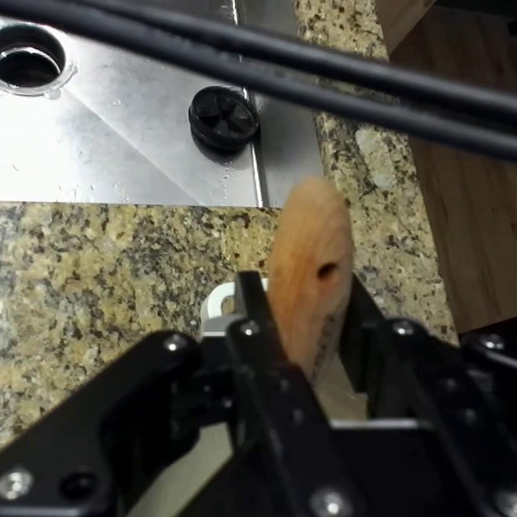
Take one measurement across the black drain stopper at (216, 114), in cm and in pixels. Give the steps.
Actual span: about 8.6 cm
Endpoints: (194, 95), (249, 141)
Span in the image = sqrt((249 - 194)^2 + (141 - 95)^2) = 72 px
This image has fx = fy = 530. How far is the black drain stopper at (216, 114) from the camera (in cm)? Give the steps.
Distance = focal length * actual span / span in the image = 530 * 8.6 / 72 = 63.3 cm
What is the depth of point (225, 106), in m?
0.631
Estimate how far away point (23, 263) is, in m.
0.375
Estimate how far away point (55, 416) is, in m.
0.096
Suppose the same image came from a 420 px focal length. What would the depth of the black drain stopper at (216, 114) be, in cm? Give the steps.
Distance = focal length * actual span / span in the image = 420 * 8.6 / 72 = 50.2 cm
